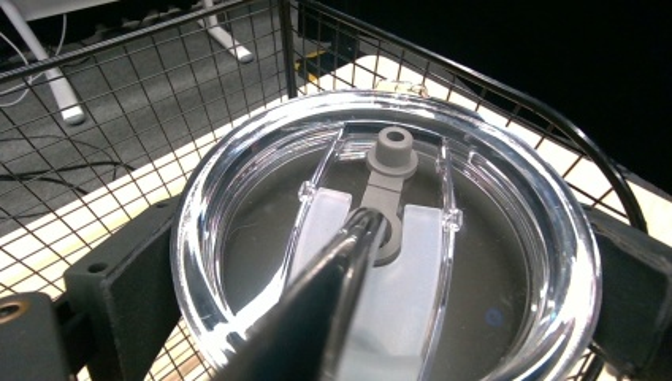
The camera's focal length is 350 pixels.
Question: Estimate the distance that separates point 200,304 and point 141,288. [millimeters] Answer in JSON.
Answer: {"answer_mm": 12}

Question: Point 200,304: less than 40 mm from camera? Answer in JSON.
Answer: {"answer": false}

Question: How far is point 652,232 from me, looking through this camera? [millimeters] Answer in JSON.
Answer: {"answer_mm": 283}

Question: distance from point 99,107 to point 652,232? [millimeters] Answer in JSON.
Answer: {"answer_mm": 1685}

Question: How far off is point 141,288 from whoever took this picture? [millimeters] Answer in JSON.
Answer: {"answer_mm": 67}

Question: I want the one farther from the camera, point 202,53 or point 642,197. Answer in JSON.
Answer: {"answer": "point 202,53"}

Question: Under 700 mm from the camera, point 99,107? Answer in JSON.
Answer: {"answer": false}

